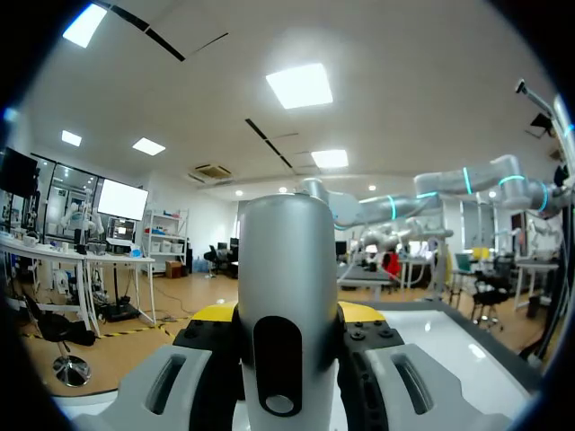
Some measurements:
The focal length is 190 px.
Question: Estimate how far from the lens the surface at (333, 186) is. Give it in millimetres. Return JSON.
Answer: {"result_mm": 4563}

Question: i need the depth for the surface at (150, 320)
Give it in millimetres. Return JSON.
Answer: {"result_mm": 1425}

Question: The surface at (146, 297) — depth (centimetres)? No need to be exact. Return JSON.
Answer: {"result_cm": 209}

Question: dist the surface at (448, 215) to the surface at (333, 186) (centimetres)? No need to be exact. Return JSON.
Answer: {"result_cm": 360}

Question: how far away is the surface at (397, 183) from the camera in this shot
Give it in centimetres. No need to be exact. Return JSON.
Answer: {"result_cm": 396}

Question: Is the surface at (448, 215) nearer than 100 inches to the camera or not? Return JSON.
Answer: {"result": false}

